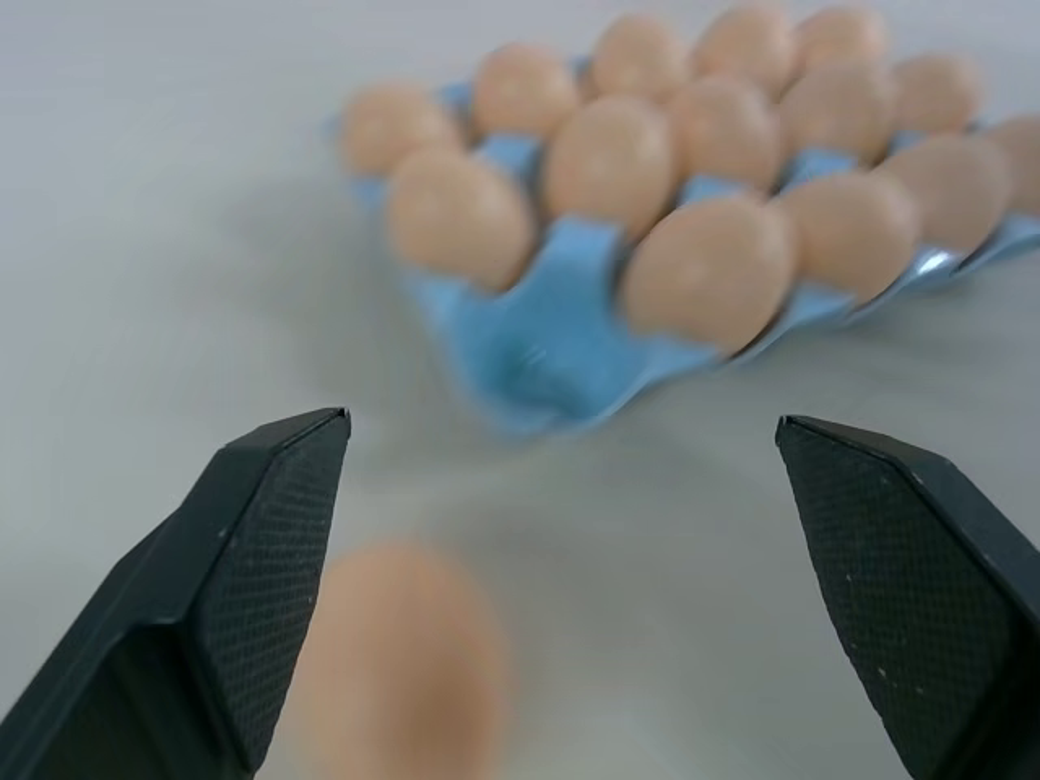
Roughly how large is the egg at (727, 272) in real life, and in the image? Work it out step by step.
True span ~ 3.8 cm
Opposite edges: (635, 251), (790, 287)
Span in the image = sqrt((790 - 635)**2 + (287 - 251)**2) = 159 px
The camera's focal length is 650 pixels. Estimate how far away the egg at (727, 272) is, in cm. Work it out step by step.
Distance from the camera = focal length * true span / span in the image = 650 * 3.8 / 159 = 15.5 cm
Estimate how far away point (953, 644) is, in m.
0.063
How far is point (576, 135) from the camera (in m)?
0.179
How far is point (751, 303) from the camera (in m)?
0.148
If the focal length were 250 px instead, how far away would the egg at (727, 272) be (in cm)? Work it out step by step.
Distance from the camera = focal length * true span / span in the image = 250 * 3.8 / 159 = 6.0 cm
